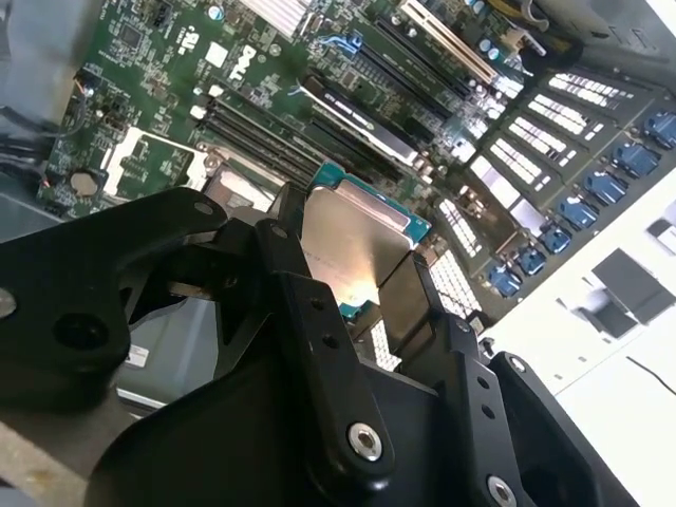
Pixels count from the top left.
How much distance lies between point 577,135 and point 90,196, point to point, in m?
0.371 m
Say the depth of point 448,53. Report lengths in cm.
30.2 cm
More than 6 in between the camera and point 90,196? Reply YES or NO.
YES
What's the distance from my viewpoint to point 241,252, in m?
0.105 m
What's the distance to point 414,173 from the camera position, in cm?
28.5 cm
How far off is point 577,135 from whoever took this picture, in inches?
10.3 in
